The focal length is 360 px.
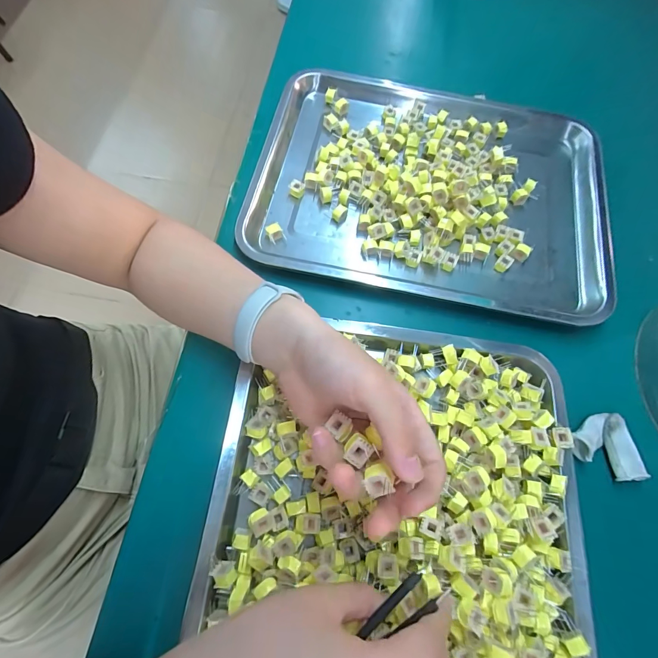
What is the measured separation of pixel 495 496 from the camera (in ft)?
0.910

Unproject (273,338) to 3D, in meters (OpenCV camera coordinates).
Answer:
(-0.039, 0.007, 0.252)

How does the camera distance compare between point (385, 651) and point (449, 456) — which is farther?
point (449, 456)

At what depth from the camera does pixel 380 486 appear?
208 mm

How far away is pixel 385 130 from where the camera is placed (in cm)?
43.5

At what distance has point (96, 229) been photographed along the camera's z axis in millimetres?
280

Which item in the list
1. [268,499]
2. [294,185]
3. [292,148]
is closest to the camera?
[268,499]

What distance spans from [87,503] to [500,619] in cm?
39.8

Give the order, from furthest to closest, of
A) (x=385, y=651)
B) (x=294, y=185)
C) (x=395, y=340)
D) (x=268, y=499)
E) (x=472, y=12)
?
1. (x=472, y=12)
2. (x=294, y=185)
3. (x=395, y=340)
4. (x=268, y=499)
5. (x=385, y=651)

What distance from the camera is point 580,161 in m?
0.429

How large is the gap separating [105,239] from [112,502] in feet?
0.977

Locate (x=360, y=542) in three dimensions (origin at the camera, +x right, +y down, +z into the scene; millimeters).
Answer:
(25, 171, 286)

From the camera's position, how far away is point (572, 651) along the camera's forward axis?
0.245m

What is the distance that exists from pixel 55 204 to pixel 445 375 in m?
0.331

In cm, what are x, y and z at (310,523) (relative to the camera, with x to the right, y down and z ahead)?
(-1.4, 15.2, 28.0)

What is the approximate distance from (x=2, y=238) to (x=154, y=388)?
25.6cm

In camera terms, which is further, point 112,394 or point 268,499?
point 112,394

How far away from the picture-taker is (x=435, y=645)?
194 millimetres

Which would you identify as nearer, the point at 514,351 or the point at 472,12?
the point at 514,351

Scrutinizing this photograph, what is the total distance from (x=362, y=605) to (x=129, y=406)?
360mm

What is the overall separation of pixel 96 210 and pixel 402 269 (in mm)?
281

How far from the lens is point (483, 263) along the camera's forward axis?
38.8cm

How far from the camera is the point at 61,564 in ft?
1.249
